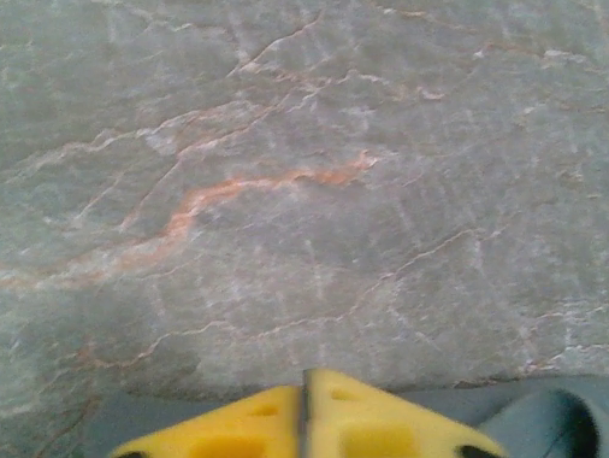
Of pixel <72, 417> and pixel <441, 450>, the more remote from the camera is pixel <72, 417>.
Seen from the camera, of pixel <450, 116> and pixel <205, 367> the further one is pixel <450, 116>.
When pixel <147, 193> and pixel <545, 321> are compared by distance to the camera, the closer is pixel <147, 193>.
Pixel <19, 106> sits 14.4 centimeters from the camera.
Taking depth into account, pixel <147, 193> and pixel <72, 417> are 7.0 centimeters apart.
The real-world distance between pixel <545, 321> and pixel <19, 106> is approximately 22.6 centimeters.
